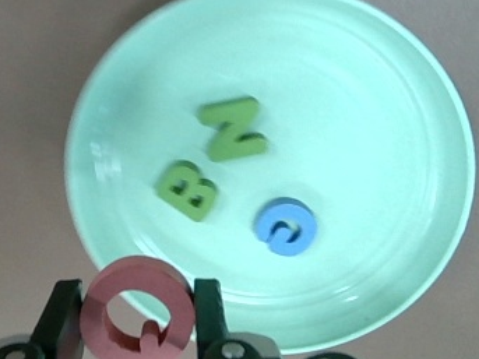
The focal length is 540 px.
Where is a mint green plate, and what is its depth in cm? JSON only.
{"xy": [362, 123], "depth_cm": 27.1}
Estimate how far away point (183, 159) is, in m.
0.288
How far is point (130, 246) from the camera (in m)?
0.299
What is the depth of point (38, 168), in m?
0.307
